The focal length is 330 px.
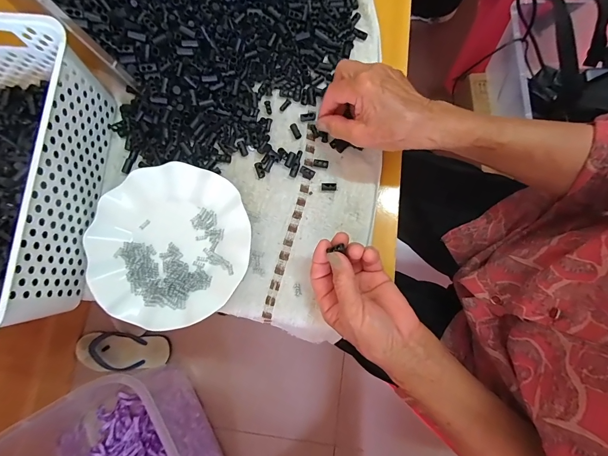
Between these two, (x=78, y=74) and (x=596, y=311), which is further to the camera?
(x=78, y=74)

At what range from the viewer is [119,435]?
765mm

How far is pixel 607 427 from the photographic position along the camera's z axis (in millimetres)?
224

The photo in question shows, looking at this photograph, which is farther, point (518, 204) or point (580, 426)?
point (518, 204)

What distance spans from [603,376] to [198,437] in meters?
0.788

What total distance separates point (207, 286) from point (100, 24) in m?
0.295

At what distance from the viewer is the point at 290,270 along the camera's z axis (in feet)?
1.241

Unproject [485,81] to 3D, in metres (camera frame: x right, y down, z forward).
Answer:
(0.391, -0.316, 0.701)

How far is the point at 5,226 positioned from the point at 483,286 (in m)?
0.508

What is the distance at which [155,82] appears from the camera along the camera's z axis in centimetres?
36.9

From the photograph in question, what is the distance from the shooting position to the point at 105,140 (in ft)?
1.303

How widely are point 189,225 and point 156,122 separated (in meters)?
0.127

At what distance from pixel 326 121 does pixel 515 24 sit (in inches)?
18.11

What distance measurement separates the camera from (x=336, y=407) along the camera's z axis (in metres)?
0.854

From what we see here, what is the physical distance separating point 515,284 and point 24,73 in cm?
62.6

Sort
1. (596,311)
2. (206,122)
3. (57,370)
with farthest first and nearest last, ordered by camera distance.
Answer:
(57,370)
(206,122)
(596,311)

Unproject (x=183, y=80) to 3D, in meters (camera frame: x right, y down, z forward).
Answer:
(-0.141, -0.173, 0.381)

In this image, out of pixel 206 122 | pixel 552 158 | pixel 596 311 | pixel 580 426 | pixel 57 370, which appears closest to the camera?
pixel 580 426

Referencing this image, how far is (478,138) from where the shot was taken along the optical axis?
0.319 meters

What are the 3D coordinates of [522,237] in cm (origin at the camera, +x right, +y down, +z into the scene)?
(28.0, 1.2, 41.7)

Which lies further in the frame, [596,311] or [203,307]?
[203,307]

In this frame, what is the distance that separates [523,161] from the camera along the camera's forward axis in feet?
1.079

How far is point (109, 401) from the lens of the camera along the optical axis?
2.605 ft
